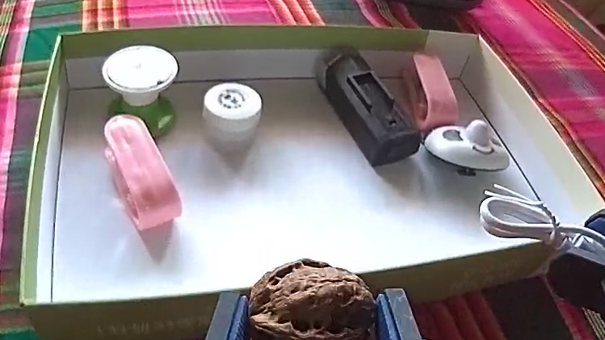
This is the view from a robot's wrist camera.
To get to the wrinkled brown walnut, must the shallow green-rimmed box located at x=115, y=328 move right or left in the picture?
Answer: right
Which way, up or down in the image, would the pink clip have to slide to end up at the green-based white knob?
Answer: up
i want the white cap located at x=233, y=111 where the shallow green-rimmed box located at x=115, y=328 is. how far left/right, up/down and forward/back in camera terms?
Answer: left 0.027 meters; down 0.077 meters; back 0.075 meters
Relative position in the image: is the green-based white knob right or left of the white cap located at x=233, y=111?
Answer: left
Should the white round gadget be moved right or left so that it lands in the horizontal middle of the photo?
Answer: left
